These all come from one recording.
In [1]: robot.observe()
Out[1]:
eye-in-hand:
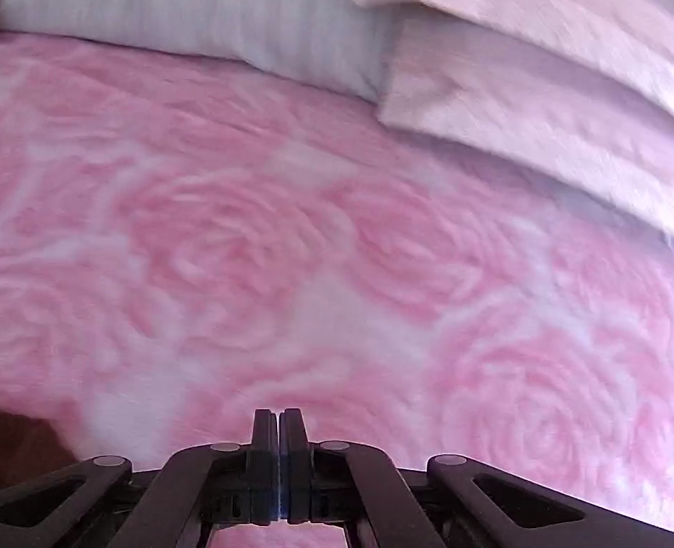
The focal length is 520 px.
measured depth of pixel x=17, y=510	2.6 inches
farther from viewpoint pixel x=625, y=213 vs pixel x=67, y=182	pixel x=625, y=213
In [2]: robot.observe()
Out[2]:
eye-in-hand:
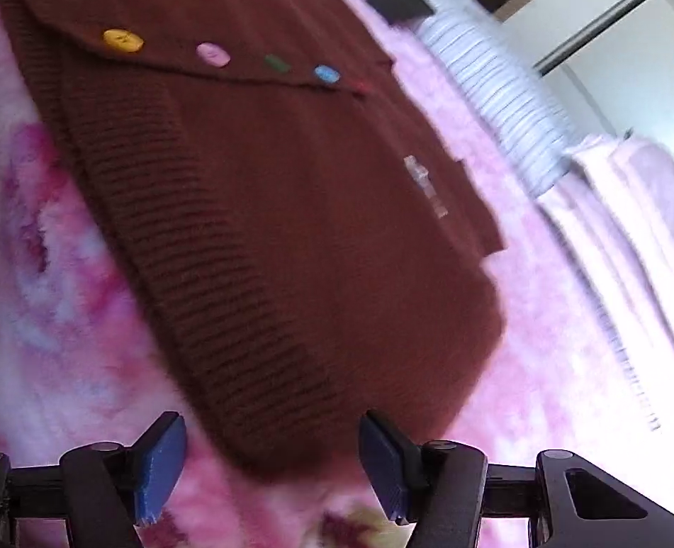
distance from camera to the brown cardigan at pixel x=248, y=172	9.3 inches
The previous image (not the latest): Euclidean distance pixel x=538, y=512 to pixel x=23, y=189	12.4 inches
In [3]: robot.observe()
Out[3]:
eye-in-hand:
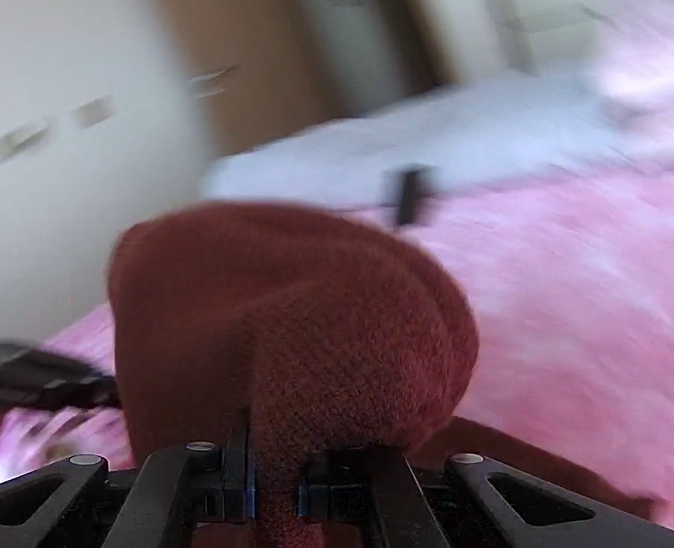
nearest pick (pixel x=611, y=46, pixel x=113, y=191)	pixel x=611, y=46
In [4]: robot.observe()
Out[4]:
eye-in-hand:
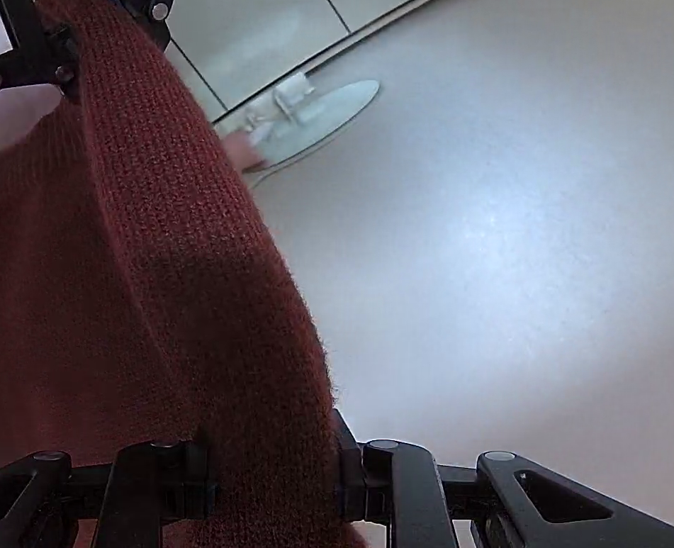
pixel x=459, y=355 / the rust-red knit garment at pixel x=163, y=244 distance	31.8 inches
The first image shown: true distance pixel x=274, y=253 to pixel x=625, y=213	13.2 inches
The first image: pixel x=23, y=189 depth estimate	11.1 inches
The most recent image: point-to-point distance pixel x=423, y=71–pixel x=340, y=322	38.1 inches
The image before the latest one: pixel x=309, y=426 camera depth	4.0 inches
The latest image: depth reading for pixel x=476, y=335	34.8 inches
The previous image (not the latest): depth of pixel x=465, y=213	32.6 inches
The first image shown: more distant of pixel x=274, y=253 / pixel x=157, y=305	pixel x=274, y=253
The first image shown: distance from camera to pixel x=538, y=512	3.0 inches
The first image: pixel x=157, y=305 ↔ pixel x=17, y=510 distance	7.6 inches
